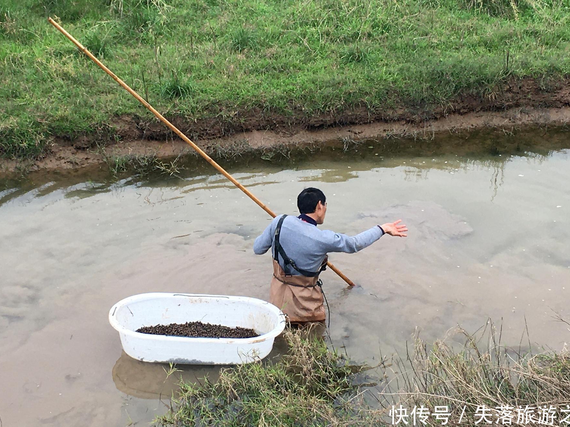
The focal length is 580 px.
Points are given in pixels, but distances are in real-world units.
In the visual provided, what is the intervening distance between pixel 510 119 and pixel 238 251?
185 inches

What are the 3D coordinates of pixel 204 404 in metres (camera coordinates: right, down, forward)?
(-0.54, 1.27, 3.85)

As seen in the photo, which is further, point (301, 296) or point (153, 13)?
point (153, 13)

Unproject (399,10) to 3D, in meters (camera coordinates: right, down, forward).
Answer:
(1.85, -3.28, 9.40)

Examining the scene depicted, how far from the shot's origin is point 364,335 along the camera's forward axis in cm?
474

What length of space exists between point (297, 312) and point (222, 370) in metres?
0.82

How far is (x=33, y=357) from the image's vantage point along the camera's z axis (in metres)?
4.50

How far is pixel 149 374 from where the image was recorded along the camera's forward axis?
4310 millimetres

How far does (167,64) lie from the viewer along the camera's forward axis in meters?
8.26

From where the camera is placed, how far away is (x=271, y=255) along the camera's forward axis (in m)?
5.96

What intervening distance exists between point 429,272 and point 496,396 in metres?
2.26

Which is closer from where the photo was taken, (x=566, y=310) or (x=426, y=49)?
(x=566, y=310)

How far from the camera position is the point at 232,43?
8719mm

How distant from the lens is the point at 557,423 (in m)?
3.06

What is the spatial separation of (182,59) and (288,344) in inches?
209

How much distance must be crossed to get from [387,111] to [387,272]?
10.7 feet

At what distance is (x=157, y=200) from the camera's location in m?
6.74

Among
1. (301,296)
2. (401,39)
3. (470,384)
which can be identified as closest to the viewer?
(470,384)

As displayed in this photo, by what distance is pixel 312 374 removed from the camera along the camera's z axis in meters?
3.97

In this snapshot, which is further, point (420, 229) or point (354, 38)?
point (354, 38)

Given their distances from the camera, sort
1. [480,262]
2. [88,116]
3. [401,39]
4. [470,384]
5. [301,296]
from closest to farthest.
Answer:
1. [470,384]
2. [301,296]
3. [480,262]
4. [88,116]
5. [401,39]

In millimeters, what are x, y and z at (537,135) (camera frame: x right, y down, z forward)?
(3491, -1078, 8082)

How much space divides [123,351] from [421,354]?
2.32 meters
